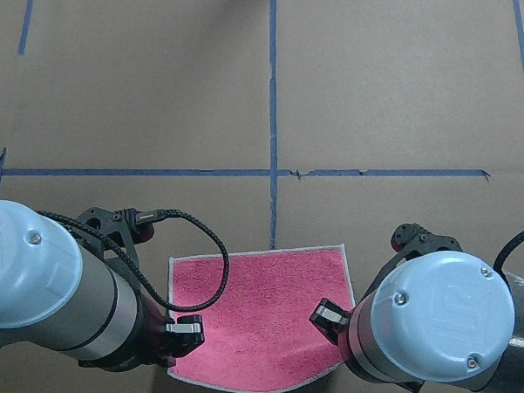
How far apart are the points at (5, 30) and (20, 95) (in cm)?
13.1
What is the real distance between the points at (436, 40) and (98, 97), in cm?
54.2
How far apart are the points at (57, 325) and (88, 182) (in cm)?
52.7
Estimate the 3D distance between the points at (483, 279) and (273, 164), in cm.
57.4
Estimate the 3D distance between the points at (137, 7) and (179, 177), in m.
0.322
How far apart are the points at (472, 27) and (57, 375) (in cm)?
81.9
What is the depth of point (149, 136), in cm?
92.3
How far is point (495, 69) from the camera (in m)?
0.972
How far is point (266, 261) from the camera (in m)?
0.845
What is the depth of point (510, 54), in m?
0.978
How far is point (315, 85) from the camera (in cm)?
95.4
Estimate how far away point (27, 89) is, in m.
0.941
